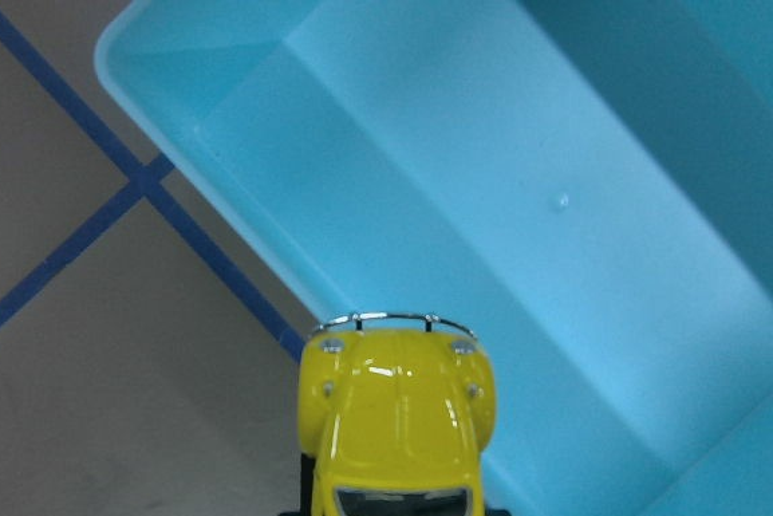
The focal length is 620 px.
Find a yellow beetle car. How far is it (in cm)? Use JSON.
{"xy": [395, 412], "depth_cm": 14.2}
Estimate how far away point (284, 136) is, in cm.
30.5
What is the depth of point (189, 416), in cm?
31.8
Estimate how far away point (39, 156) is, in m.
0.307
